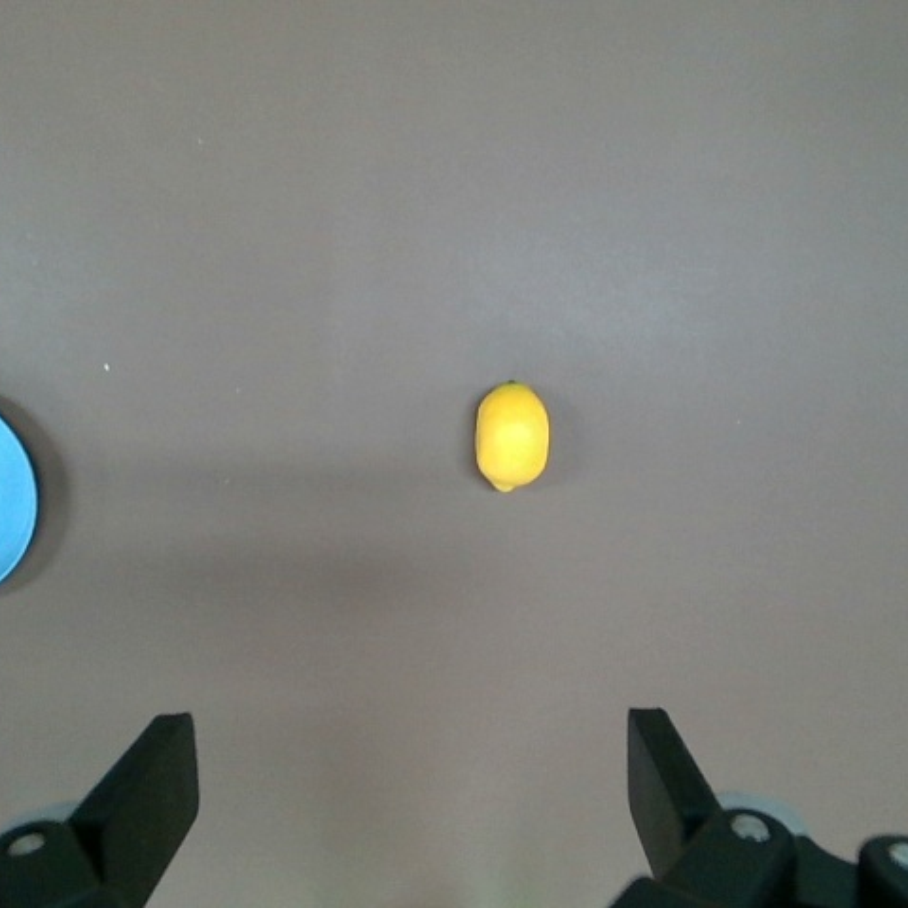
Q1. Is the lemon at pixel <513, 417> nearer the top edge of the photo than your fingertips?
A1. yes

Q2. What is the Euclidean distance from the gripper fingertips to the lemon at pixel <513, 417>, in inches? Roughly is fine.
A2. 17 in

